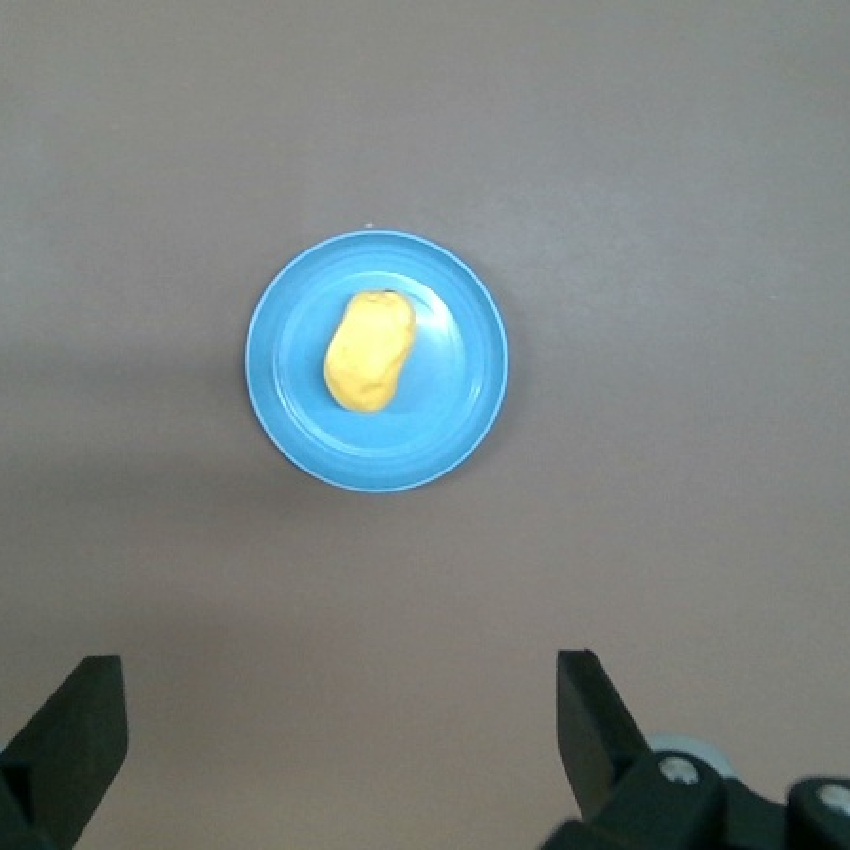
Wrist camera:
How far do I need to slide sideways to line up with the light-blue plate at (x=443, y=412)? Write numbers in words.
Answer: Six centimetres to the right.
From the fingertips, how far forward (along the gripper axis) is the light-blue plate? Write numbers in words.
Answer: Forty-one centimetres.
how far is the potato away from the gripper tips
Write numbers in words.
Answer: Thirty-seven centimetres.
